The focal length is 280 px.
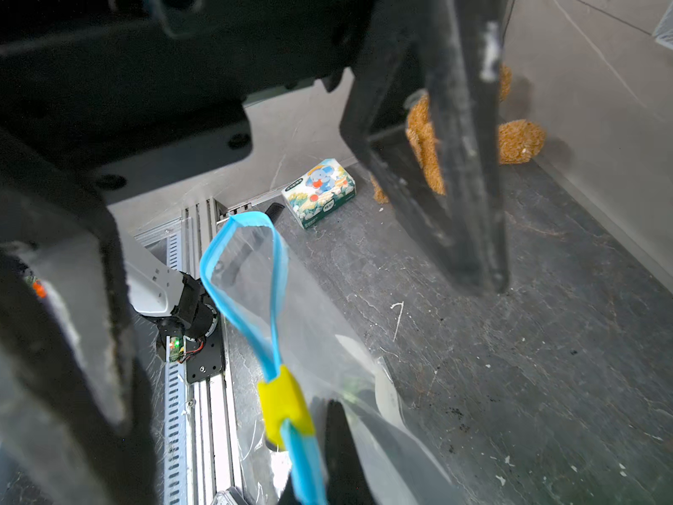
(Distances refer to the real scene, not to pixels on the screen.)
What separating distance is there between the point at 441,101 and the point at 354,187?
567 millimetres

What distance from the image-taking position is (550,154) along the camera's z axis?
603mm

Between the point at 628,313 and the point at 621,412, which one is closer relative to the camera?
the point at 621,412

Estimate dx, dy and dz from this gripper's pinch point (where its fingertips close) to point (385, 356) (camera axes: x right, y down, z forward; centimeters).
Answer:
(8.3, 10.9, 37.4)

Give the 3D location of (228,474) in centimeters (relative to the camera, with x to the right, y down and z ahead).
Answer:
(-16.6, 31.8, 42.8)

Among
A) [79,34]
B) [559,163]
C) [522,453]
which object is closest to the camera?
[79,34]

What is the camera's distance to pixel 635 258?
47.2cm

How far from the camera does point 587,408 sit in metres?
0.392

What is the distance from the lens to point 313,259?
1.913 ft

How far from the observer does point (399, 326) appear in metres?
0.489

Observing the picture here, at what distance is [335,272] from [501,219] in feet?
1.637

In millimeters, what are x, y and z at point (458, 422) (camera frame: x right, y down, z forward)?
(175, 227, 409)

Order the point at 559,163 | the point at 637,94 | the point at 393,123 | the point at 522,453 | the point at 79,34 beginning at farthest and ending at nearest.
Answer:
the point at 559,163 → the point at 637,94 → the point at 522,453 → the point at 393,123 → the point at 79,34

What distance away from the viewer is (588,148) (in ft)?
1.728

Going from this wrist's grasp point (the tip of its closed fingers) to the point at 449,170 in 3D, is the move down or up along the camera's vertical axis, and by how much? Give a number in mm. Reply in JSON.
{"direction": "up", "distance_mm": 67}

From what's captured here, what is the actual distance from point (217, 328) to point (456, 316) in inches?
17.19

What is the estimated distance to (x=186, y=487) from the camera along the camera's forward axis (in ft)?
1.408

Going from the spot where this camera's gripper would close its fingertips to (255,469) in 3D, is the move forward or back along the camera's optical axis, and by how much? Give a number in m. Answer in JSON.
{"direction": "forward", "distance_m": 0.327}

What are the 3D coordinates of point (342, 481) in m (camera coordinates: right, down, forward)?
(0.001, 0.048, 0.063)

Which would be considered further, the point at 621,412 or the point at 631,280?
the point at 631,280

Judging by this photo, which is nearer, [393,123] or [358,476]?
[358,476]

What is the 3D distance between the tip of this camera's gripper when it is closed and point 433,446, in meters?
0.393

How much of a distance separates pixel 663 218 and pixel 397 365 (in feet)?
1.518

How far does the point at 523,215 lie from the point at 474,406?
0.338 m

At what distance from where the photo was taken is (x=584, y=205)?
53.1cm

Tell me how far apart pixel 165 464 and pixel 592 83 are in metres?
0.917

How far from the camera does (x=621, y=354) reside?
16.30 inches
